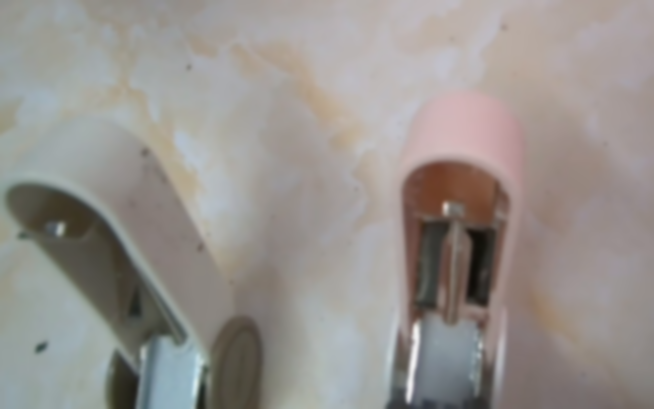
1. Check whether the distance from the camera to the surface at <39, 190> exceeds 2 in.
yes
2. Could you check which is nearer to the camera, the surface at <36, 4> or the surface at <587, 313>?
the surface at <587, 313>
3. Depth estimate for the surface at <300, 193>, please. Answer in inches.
~6.0 in
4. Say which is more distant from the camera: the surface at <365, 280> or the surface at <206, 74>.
the surface at <206, 74>
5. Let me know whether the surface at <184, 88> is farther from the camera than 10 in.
no
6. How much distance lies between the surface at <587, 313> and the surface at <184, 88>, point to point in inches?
~5.8 in
